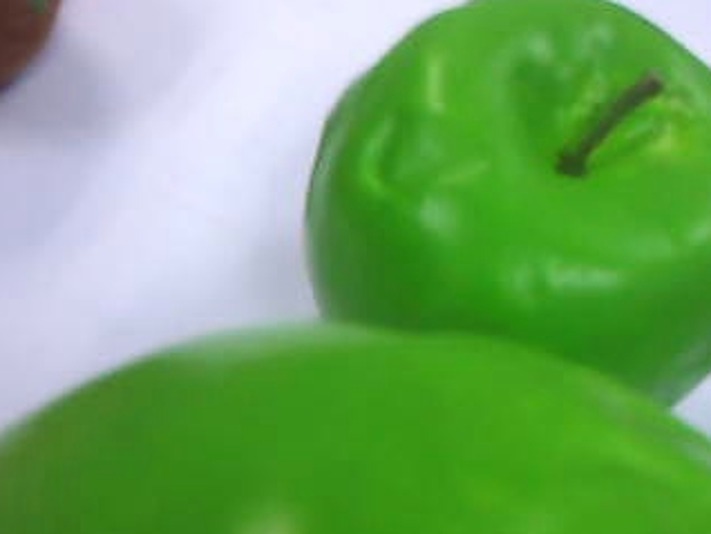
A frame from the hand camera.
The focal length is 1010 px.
The distance from the camera to the surface at [14, 284] is 0.208 m.
The surface at [309, 246] sits 0.168 m from the camera.
The surface at [466, 139] and the surface at [457, 322] are 0.027 m apart.
The vector from the surface at [188, 72] to the surface at [309, 246] has a length of 0.088 m.
